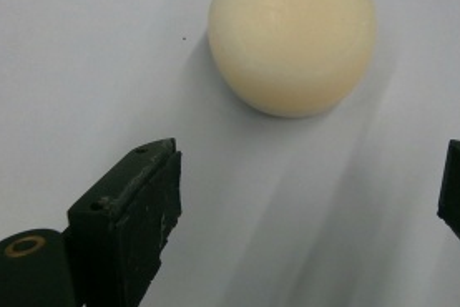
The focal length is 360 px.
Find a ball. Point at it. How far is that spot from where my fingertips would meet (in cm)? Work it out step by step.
Where the fingertips would meet: pixel (309, 161), depth ≈ 11.4 cm
Ball: pixel (293, 32), depth ≈ 12.8 cm
Forward = object depth - fingertip depth = 12.8 - 11.4 = 1.4 cm
Right of the fingertips ≈ -0.5 cm
Down from the fingertips ≈ -4.5 cm
Distance = √(forward² + right² + down²) = √(1.4² + (-0.5)² + (-4.5)²) = 4.7 cm
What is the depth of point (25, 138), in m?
0.159
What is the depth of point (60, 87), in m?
0.166
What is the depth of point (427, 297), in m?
0.134
